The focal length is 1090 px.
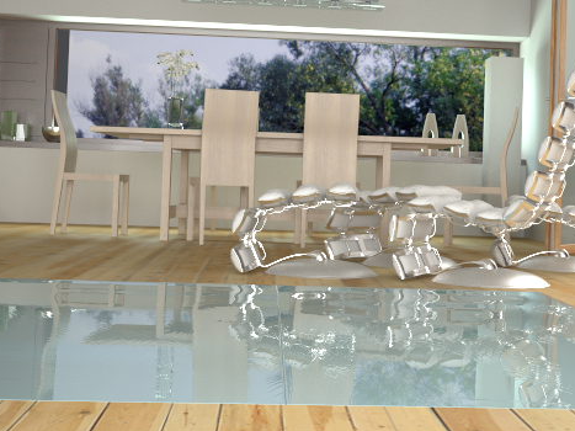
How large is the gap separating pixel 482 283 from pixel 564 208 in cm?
157

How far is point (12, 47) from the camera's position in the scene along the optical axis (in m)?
9.84

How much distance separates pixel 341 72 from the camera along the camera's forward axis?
392 inches

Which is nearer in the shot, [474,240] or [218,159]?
[218,159]

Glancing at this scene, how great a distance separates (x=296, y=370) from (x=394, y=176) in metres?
7.08

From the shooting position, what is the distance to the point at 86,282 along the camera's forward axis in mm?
4495

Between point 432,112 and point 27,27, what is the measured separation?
12.2 ft

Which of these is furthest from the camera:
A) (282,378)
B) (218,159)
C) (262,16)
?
(262,16)

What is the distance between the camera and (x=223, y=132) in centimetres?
721

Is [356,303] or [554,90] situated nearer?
[356,303]

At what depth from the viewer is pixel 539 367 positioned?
8.83ft

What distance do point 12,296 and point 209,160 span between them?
3.36 meters

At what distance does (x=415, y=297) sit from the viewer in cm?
426

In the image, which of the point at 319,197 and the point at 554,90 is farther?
the point at 554,90

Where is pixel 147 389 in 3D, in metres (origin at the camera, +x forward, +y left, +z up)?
(2.31, 0.29, -0.36)

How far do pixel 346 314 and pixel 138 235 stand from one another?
4.52 meters

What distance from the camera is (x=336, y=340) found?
3.07m

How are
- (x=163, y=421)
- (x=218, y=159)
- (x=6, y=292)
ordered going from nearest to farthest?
(x=163, y=421) → (x=6, y=292) → (x=218, y=159)

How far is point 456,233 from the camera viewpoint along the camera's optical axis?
9595mm

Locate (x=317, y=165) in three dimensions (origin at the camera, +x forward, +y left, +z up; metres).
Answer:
(7.18, -0.20, 0.33)

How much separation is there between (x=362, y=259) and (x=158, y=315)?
2905 mm

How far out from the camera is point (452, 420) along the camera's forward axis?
2.07 meters

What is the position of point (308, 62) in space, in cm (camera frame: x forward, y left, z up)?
(995, -19, 140)
